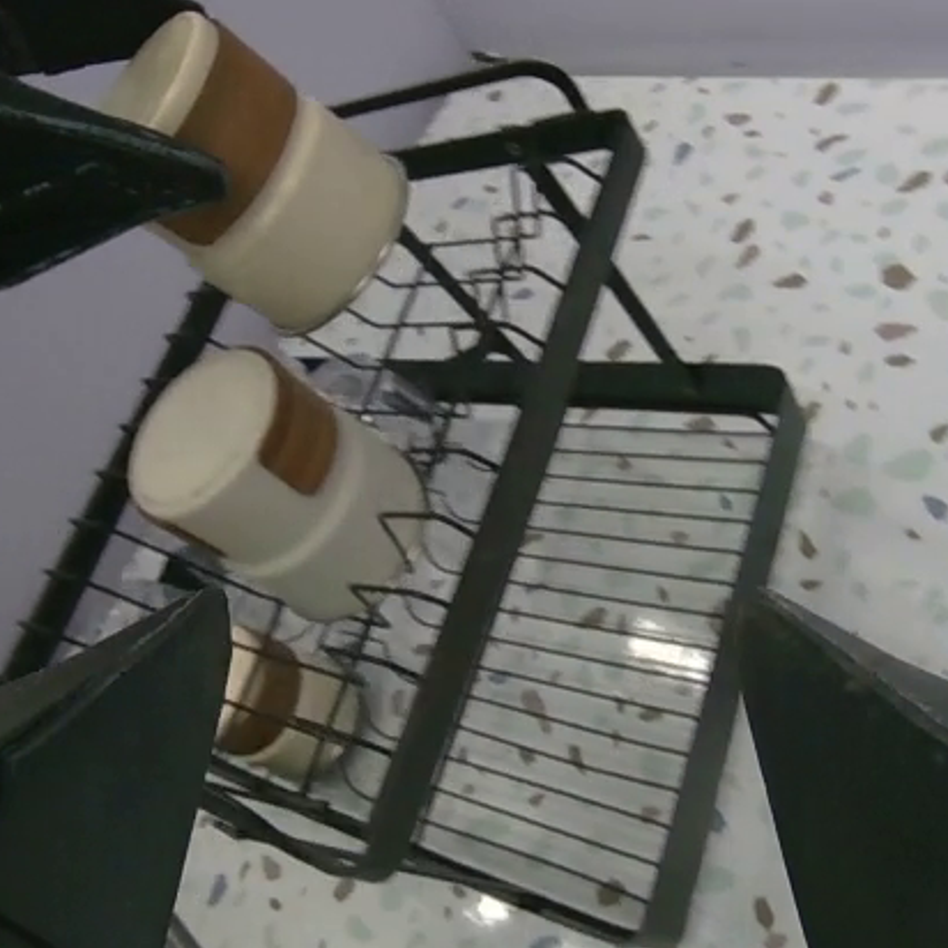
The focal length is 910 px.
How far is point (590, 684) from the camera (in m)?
0.50
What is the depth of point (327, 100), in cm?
81.2
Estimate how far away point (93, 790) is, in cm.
9.8
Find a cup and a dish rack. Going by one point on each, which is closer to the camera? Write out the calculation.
Cup: pixel (304, 224), depth ≈ 28.8 cm
Dish rack: pixel (541, 673), depth ≈ 52.4 cm
Depths: 28.8 < 52.4
Closer: cup
